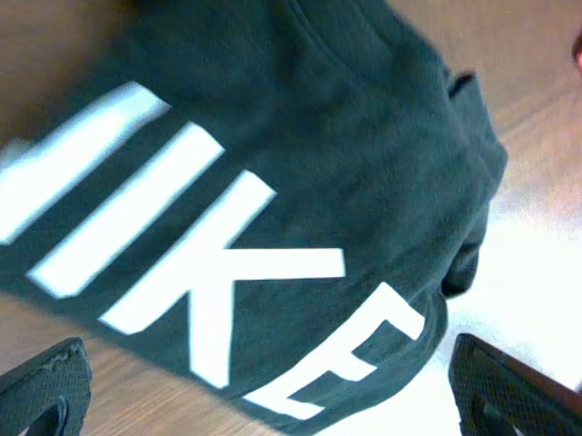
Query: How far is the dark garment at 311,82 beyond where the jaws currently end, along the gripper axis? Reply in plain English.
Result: Still 10.8 centimeters.
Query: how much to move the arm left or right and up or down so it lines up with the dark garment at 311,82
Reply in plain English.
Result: Jog 1.7 centimeters right and 4.9 centimeters up.
